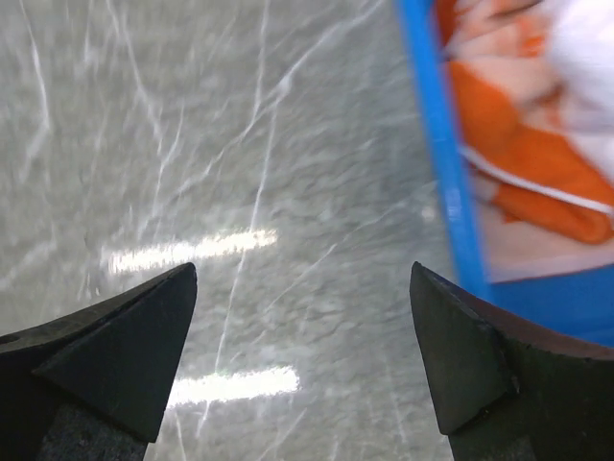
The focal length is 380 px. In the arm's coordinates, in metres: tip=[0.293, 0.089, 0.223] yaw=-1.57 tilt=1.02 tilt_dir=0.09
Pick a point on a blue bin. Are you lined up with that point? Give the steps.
Blue bin: pixel (572, 304)
Going straight down, the gripper lands at: (345, 278)
Offset right in the picture ≈ 0.196 m
Offset up in the picture ≈ -0.024 m
Picture right, in the arm's axes = (cos(yaw), sin(yaw)) = (cos(-1.57), sin(-1.57)) = (0.001, -1.000)
Picture up, in the arm's axes = (-sin(yaw), cos(yaw)) = (1.000, 0.001)
Move = offset right × picture right + offset up × picture up = 0.196 × (0.001, -1.000) + (-0.024) × (1.000, 0.001) = (-0.024, -0.196) m
Goal = tip + move = (0.293, 0.089) + (-0.024, -0.196) = (0.269, -0.107) m
Distance to move = √((-0.024)² + (-0.196)²) = 0.197 m
Lined up (within 0.02 m)? 0.197 ≥ 0.02, so no
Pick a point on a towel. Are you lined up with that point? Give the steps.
Towel: pixel (516, 105)
Going straight down, the gripper lands at: (345, 278)
Offset right in the picture ≈ 0.139 m
Offset up in the picture ≈ 0.131 m
Picture right, in the arm's axes = (cos(yaw), sin(yaw)) = (cos(-1.57), sin(-1.57)) = (0.001, -1.000)
Picture up, in the arm's axes = (-sin(yaw), cos(yaw)) = (1.000, 0.001)
Move = offset right × picture right + offset up × picture up = 0.139 × (0.001, -1.000) + 0.131 × (1.000, 0.001) = (0.131, -0.139) m
Goal = tip + move = (0.293, 0.089) + (0.131, -0.139) = (0.424, -0.050) m
Distance to move = √(0.131² + (-0.139)²) = 0.191 m
Lined up (within 0.02 m)? 0.191 ≥ 0.02, so no
